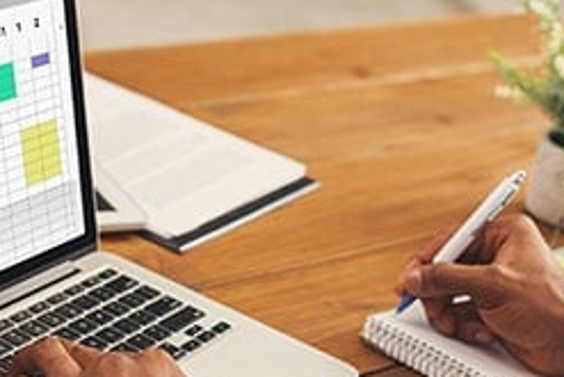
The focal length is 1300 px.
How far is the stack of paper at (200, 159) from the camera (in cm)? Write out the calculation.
Opposite edges: (85, 87), (317, 186)
Actual size ≈ 27.5 cm
Apparent size = √((317 − 85)² + (186 − 87)²) = 252 px
Distance = focal length × actual size ÷ apparent size = 1300 × 27.5 ÷ 252 = 141.9 cm
